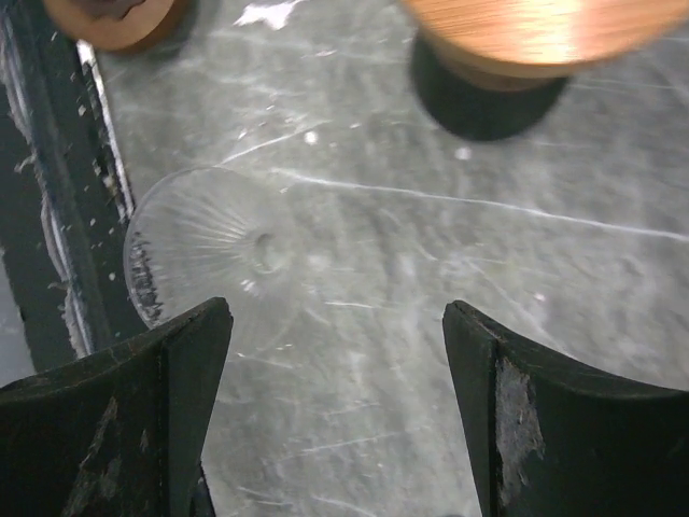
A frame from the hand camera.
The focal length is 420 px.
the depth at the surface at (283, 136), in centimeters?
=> About 27.2 centimeters.
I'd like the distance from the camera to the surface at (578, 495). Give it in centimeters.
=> Looks like 6.6 centimeters.
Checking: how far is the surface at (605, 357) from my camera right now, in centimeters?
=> 25.1 centimeters from the camera.
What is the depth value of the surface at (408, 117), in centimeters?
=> Its depth is about 25.8 centimeters.
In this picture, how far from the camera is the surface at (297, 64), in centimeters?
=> Roughly 26.6 centimeters from the viewpoint.
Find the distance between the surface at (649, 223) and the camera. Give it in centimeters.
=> I'd say 24.0 centimeters.
